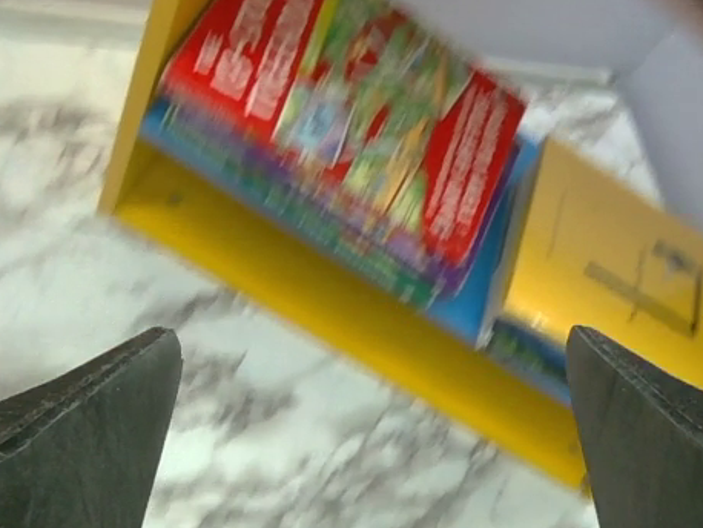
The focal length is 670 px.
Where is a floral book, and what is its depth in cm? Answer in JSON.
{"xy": [363, 112], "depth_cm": 39.4}
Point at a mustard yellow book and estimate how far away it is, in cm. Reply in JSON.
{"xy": [611, 269], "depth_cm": 46.6}
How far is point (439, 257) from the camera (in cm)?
39.7
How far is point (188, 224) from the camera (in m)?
0.528
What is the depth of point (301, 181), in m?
0.377
